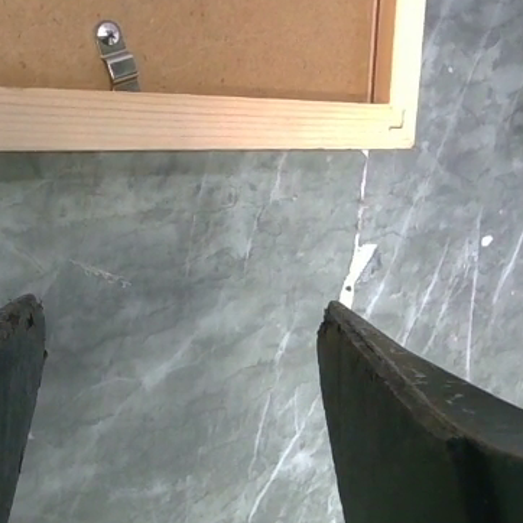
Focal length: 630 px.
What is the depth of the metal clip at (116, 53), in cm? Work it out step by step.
True span ≈ 1.8 cm
Opposite edges: (106, 21), (128, 90)
Span in the image = √((128 − 106)² + (90 − 21)²) = 72 px
Distance from the camera = focal length × true span ÷ span in the image = 630 × 1.8 ÷ 72 = 15.8 cm
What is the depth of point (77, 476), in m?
0.189
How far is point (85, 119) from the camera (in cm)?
15.1
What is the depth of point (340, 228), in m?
0.232
